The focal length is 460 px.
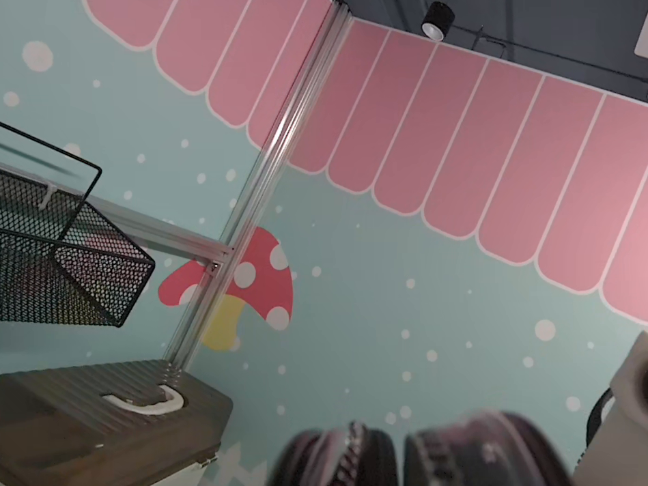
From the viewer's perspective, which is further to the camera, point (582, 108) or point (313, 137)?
point (313, 137)

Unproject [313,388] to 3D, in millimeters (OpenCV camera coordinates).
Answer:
(-12, 240, 810)

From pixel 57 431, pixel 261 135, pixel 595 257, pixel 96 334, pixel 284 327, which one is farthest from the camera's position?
pixel 261 135

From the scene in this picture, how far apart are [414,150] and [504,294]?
0.964 ft

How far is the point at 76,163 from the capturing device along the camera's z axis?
2.161 feet

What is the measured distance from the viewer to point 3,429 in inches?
23.20

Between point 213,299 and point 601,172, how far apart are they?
727 mm

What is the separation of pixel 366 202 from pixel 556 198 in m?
0.332

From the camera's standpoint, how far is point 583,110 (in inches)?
28.04

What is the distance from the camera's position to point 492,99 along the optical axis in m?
0.784

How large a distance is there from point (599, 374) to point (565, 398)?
62 millimetres

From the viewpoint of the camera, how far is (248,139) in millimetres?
893

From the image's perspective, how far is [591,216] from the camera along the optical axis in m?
0.672

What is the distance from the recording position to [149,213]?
0.779 m

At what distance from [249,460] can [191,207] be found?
16.82 inches

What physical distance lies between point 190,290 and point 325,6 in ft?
1.890

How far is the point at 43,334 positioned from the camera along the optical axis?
709 millimetres

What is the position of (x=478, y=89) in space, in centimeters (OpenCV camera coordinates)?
(28.1, -25.9, 79.9)

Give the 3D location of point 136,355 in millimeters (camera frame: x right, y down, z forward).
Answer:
(-318, 187, 869)

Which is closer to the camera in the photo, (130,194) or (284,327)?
(130,194)

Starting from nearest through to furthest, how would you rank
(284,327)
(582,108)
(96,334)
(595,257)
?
(595,257) < (582,108) < (96,334) < (284,327)

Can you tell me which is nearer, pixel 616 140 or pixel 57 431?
pixel 57 431

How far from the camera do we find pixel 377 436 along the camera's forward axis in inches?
2.75
